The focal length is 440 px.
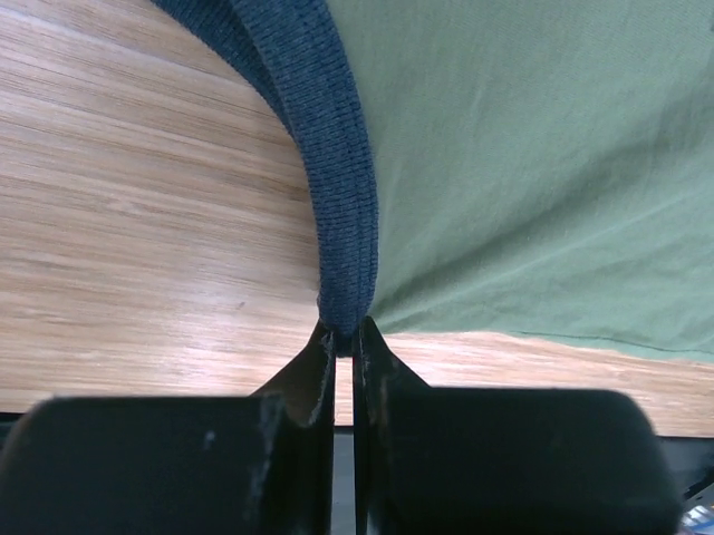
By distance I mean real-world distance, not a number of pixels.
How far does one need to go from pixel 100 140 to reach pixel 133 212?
2.1 centimetres

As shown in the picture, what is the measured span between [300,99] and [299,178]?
2.6 cm

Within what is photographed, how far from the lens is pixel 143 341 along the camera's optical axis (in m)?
0.150

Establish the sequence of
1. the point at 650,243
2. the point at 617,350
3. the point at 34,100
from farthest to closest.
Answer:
the point at 617,350 → the point at 650,243 → the point at 34,100

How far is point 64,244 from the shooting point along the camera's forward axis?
123 millimetres

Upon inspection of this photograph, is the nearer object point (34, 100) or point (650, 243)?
point (34, 100)

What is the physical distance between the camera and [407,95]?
11.7 cm

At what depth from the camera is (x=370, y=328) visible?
0.128 meters

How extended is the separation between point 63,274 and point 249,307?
0.056 metres

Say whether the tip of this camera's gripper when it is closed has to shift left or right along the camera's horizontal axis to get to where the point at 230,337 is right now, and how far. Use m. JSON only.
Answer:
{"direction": "left", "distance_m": 0.043}

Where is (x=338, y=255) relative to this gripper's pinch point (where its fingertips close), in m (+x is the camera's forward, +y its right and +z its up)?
(-0.022, -0.002, 0.022)

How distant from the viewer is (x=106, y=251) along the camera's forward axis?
0.415 ft

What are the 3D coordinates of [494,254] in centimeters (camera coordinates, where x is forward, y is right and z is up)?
(15.5, 4.8, 0.5)

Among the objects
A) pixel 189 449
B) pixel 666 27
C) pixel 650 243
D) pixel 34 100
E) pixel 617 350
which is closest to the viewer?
pixel 189 449

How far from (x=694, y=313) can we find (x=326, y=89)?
20.9 centimetres

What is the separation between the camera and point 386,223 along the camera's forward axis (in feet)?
0.461

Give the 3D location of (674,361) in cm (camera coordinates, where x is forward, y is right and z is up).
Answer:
(23.5, 17.2, -5.0)

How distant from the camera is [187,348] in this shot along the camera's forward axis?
0.513ft

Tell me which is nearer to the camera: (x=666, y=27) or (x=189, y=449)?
(x=189, y=449)

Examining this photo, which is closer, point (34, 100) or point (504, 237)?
point (34, 100)

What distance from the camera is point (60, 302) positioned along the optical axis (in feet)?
0.439

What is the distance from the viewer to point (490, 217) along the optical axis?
0.146 m

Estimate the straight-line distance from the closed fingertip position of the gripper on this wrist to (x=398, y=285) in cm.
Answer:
2.3

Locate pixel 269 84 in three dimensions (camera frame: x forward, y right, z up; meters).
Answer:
(0.106, -0.022, 0.045)

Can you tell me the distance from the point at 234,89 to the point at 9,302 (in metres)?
0.095

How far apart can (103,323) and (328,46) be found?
0.112 m

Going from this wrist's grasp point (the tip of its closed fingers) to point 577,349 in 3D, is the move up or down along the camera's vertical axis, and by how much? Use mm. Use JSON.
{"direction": "down", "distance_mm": 20}
